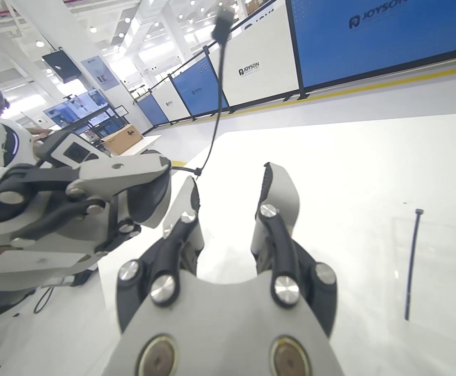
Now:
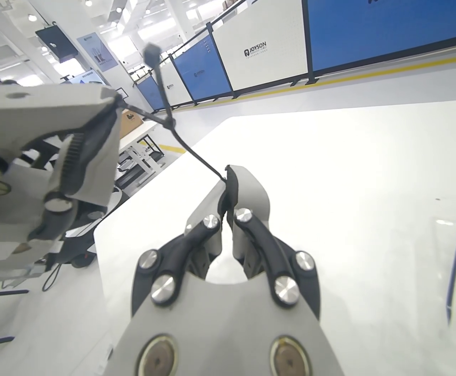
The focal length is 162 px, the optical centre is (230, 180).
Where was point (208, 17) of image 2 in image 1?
[205, 40]
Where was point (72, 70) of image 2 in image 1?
[75, 90]
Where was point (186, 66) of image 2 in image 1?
[185, 84]
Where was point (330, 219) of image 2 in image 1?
[315, 223]
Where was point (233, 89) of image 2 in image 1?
[230, 104]
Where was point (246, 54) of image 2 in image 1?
[241, 73]
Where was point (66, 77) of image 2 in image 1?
[69, 96]
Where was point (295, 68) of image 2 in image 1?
[287, 84]
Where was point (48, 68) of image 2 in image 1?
[51, 88]
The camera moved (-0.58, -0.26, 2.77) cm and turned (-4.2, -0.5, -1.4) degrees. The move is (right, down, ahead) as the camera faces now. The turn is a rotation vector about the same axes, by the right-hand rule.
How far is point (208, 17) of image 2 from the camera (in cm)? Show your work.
In image 1: (205, 40)
Lens distortion: small
Corrected for the turn = (205, 40) rotated by (4.2, 0.5, 1.4) degrees = (209, 17)
Shift in x = 209 − 208 = 1 px, too small to triangulate
Depth by eye ≈ 426.0 cm
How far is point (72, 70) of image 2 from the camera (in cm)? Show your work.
In image 1: (75, 90)
Lens distortion: too large to triangulate
Depth by eye ≈ 368.2 cm
